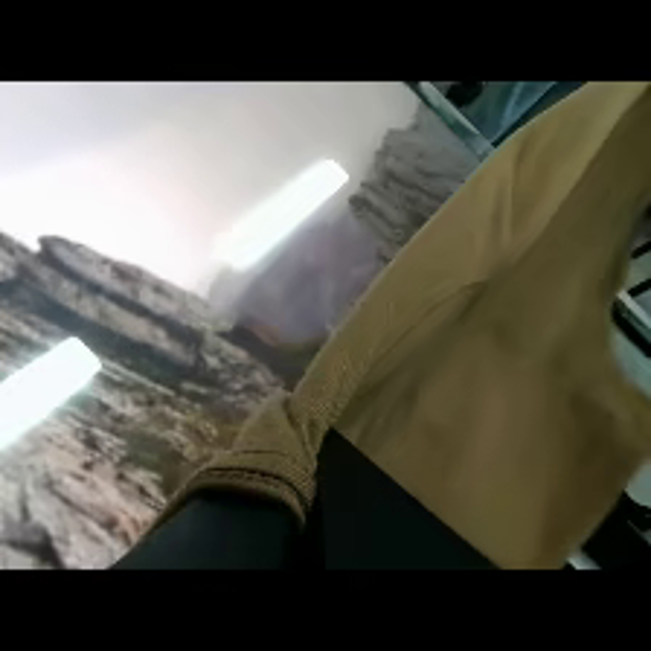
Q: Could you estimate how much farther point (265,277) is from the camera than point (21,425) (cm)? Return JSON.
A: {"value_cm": 21.5}
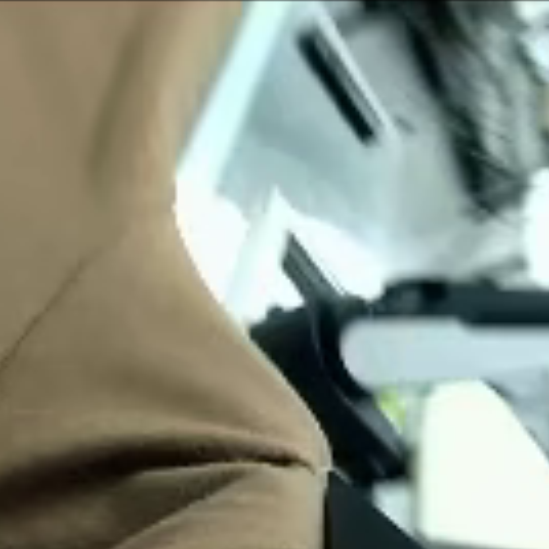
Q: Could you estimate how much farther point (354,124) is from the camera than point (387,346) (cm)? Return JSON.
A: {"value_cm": 45.1}
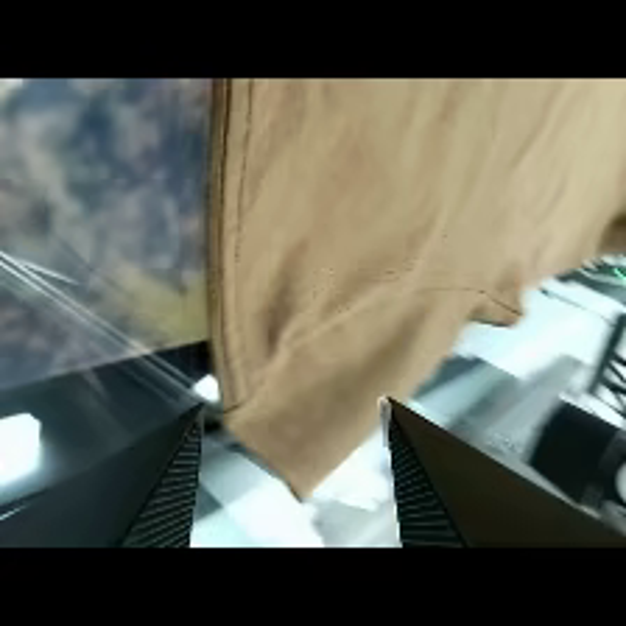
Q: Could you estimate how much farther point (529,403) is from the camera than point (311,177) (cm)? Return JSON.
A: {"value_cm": 44.2}
